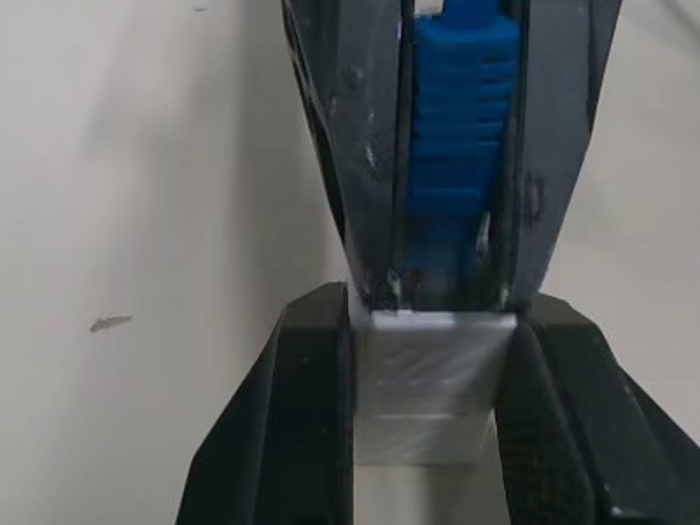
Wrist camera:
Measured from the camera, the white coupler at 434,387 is 9 centimetres away.
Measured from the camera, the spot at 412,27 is 7 centimetres away.
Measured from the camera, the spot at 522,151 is 8 centimetres away.
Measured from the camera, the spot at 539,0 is 8 centimetres away.
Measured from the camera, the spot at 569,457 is 6 centimetres away.
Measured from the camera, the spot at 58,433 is 11 centimetres away.
